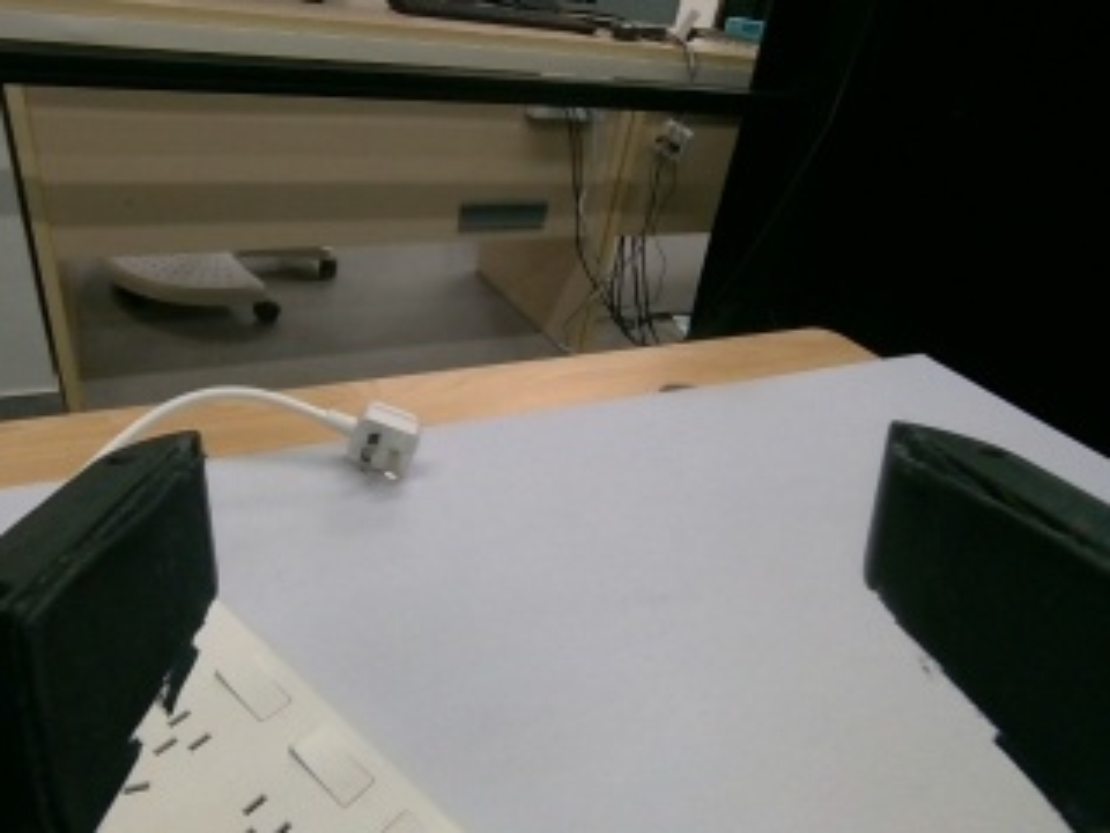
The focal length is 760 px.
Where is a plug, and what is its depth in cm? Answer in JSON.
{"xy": [386, 432], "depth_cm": 41.5}
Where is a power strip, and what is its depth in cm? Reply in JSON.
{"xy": [254, 765], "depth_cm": 25.4}
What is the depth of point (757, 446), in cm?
51.0
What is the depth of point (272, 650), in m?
0.29
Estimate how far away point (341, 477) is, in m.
0.43
